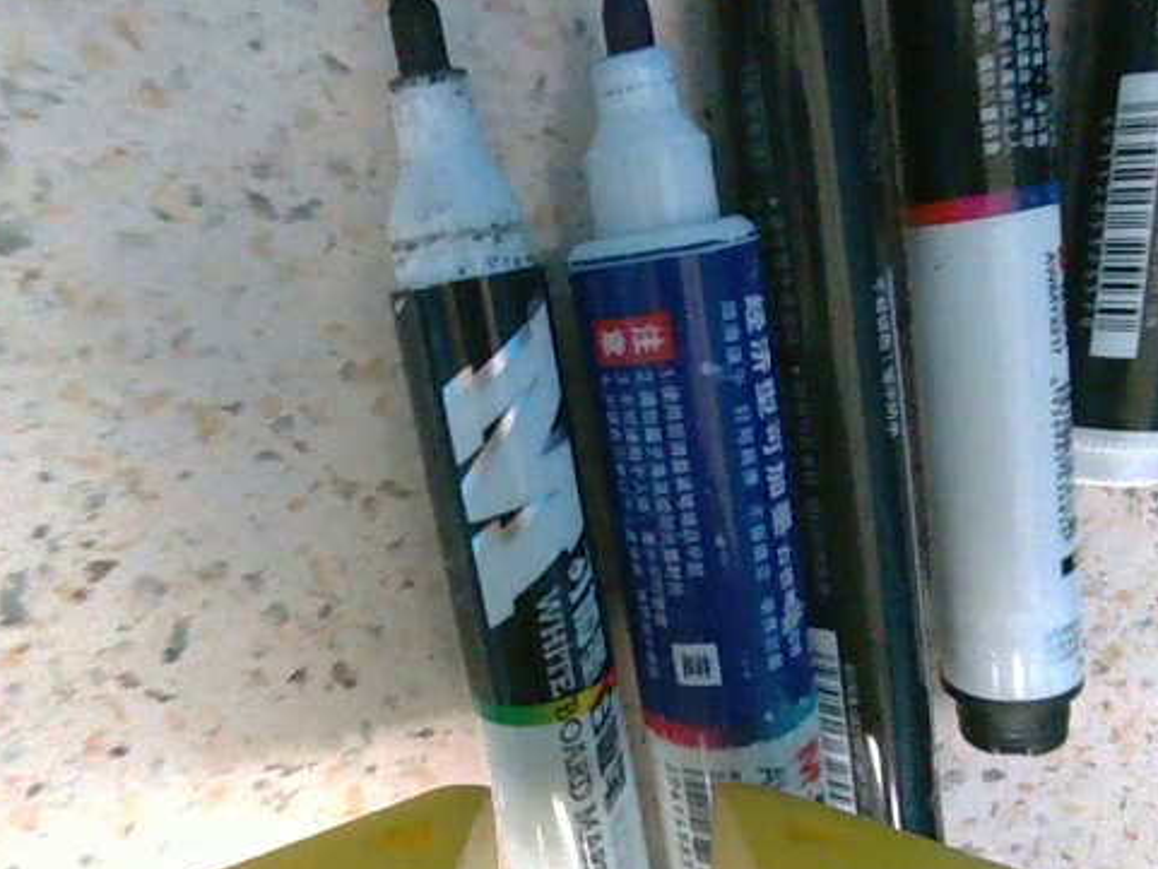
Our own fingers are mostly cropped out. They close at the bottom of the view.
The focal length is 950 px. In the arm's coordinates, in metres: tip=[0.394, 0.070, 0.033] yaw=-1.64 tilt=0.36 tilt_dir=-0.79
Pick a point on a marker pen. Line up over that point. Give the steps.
Marker pen: pixel (473, 316)
Going straight down, the gripper lands at: (594, 810)
Error right in the picture ~ -0.011 m
Error up in the picture ~ 0.050 m
Picture right, in the arm's axes = (cos(yaw), sin(yaw)) = (cos(-1.64), sin(-1.64)) = (-0.069, -0.998)
Picture up, in the arm's axes = (-sin(yaw), cos(yaw)) = (0.998, -0.069)
Move = error right * picture right + error up * picture up = -0.011 * (-0.069, -0.998) + 0.050 * (0.998, -0.069) = (0.051, 0.008) m
Goal = tip + move = (0.394, 0.070) + (0.051, 0.008) = (0.445, 0.078) m
Distance to move = sqrt(0.051**2 + 0.008**2) = 0.052 m
Lined up to begin with (within 0.02 m)? 0.052 >= 0.02, so no
